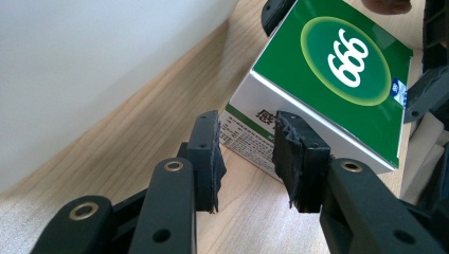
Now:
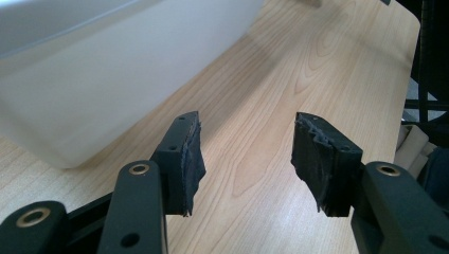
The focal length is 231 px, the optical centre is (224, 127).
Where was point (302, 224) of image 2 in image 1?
[299, 241]
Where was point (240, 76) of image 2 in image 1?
[222, 64]
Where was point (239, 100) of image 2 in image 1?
[221, 93]
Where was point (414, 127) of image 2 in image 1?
[427, 115]
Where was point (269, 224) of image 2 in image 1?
[258, 244]
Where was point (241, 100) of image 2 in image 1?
[224, 92]
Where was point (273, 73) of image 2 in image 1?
hidden
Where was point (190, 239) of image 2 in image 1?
out of view
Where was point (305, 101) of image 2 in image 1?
hidden
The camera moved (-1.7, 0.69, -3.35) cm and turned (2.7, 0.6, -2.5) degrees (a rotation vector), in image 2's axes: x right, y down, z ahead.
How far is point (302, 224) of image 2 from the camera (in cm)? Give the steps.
In image 1: (299, 241)
Lens distortion: small
Corrected for the turn = (299, 241) rotated by (-2.7, -0.6, 2.5) degrees = (293, 258)
Disparity in y = 258 − 224 = 34 px
Pixels from centre = 258 − 127 = 131 px
Depth = (focal length × move down − pixels from centre × move ahead) / disparity = (231 × 0.69 − 131 × (-3.35)) / 34 = (159.39 − (-438.85)) / 34 = 598.24 / 34 = 17.6 cm
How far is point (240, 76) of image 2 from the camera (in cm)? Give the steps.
In image 1: (222, 64)
Lens distortion: small
Corrected for the turn = (222, 64) rotated by (-2.7, -0.6, 2.5) degrees = (222, 75)
Disparity in x = 222 − 240 = -18 px
Pixels from centre = 222 − 224 = -2 px
Depth = (focal length × move right − pixels from centre × move ahead) / disparity = (231 × (-1.7) − (-2) × (-3.35)) / (-18) = (-392.7 − 6.7) / (-18) = -399.4 / (-18) = 22.2 cm
